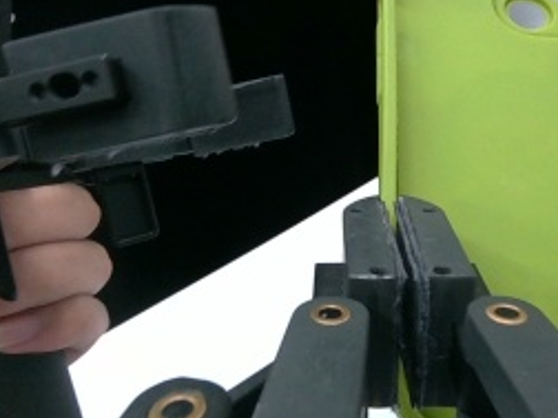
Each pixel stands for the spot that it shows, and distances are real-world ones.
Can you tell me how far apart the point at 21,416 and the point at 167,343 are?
0.817 ft

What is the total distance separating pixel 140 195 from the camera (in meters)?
0.193

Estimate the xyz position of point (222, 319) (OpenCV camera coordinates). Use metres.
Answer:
(-0.045, 0.091, 0.404)

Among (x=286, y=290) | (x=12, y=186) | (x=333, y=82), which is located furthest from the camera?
(x=333, y=82)

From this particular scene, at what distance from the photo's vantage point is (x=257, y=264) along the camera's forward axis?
1.529 feet

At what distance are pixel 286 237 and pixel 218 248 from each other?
0.856m

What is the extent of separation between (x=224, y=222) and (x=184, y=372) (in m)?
0.971

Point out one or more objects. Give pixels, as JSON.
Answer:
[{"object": "case", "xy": [532, 164]}]

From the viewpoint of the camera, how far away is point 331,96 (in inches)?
56.22

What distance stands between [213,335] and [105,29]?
1.064 feet

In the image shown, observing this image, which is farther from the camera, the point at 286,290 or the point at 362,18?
the point at 362,18

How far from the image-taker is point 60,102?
0.095m

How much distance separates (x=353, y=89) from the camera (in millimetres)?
1463

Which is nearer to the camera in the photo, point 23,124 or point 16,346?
point 23,124

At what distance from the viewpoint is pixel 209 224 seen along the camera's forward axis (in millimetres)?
1304

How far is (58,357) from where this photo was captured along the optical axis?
6.42 inches

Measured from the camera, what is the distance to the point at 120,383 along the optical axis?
37.7 cm

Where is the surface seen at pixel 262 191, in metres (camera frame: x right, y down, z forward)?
(-0.041, -0.049, 1.364)
